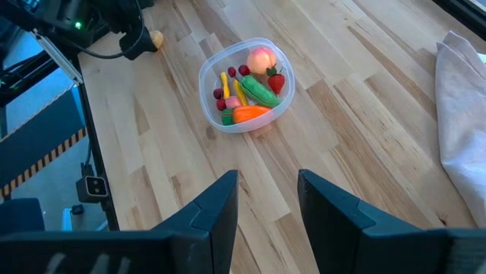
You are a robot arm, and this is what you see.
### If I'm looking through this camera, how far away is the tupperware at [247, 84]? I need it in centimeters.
45.4 centimeters

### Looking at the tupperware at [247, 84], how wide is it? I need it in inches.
7.4 inches

